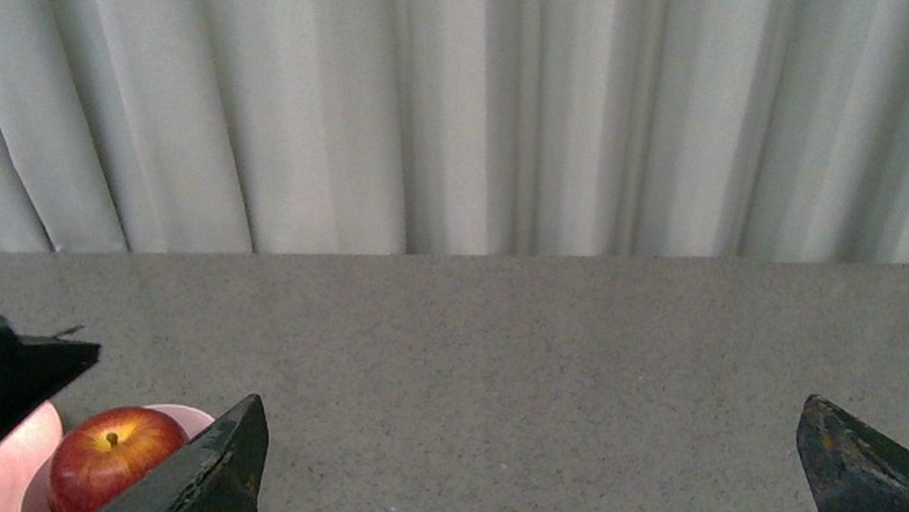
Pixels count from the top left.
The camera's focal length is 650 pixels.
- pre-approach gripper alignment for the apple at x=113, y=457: left 20.9 cm and down 20.6 cm
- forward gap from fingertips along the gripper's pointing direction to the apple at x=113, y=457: 18.4 cm
